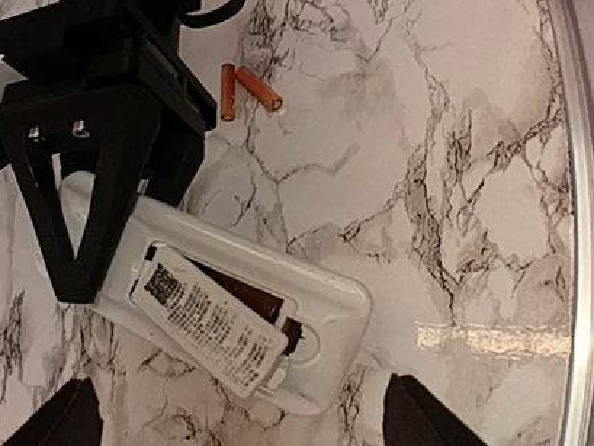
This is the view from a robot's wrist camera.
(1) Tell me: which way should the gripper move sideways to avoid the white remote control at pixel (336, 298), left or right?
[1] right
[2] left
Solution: [2] left
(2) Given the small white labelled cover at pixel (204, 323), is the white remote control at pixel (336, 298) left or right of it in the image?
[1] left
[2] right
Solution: [2] right
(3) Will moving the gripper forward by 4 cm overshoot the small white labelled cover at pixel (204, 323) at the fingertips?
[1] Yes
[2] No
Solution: [2] No
